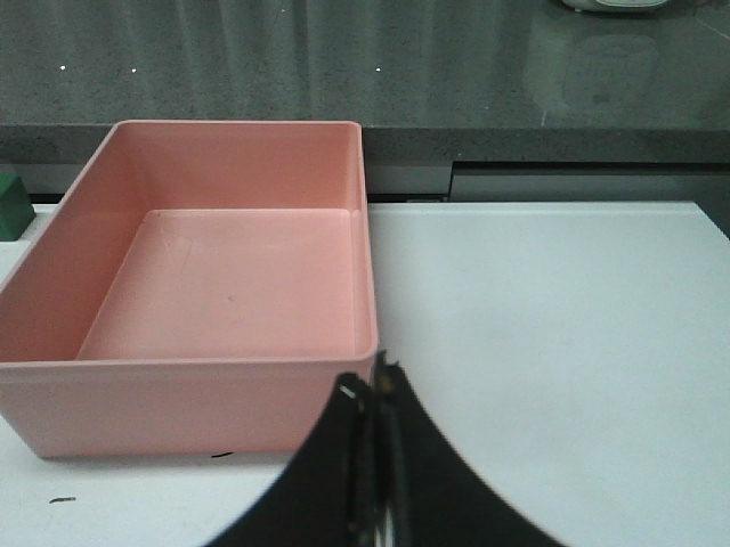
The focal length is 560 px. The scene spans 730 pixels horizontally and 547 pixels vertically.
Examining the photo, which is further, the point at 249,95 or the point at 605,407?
the point at 249,95

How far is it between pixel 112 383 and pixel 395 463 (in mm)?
288

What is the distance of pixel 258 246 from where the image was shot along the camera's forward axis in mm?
563

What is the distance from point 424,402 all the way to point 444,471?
355 millimetres

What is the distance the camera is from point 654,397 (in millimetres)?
430

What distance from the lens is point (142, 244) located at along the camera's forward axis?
0.56 meters

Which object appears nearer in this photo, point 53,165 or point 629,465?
point 629,465

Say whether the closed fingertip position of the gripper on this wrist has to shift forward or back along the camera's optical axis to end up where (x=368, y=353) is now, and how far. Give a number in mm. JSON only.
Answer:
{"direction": "forward", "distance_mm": 206}

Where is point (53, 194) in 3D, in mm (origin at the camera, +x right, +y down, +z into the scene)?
(-338, -72, 621)

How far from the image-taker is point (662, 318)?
0.50 metres

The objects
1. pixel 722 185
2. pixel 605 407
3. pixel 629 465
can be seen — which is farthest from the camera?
pixel 722 185

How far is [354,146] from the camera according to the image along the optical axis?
1.800 ft

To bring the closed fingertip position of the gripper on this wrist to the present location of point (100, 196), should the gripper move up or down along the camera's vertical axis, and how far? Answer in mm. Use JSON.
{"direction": "up", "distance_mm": 88}

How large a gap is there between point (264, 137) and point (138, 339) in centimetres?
22.9

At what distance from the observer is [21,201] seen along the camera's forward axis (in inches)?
22.61

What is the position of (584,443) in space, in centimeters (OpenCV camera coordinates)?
(15.7, 12.9, 39.7)

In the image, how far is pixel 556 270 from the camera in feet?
1.80

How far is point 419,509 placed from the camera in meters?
0.07

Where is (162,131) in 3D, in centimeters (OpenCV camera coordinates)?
(-19.6, -12.7, 55.6)

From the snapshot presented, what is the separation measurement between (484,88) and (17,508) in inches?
23.42

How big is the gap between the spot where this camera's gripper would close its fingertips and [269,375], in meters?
0.22

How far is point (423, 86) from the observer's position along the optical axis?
26.21 inches

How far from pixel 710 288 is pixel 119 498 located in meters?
0.53

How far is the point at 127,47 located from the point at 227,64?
0.15 meters

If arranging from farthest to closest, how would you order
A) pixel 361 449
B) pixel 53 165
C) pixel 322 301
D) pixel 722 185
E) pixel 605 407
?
pixel 722 185 → pixel 53 165 → pixel 322 301 → pixel 605 407 → pixel 361 449

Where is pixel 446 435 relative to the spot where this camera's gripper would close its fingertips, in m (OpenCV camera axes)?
(0.057, 0.093, 0.283)

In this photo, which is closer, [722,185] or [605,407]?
[605,407]
